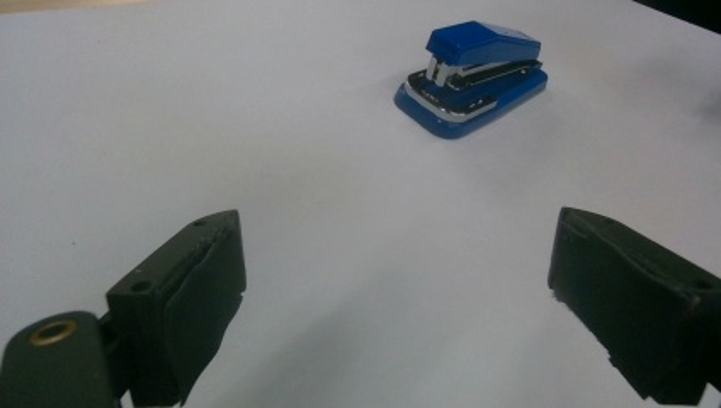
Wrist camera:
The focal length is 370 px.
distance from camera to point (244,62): 0.271m
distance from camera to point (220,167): 0.198m
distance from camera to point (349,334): 0.148m
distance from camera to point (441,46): 0.217m
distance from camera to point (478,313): 0.162m
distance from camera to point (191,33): 0.288m
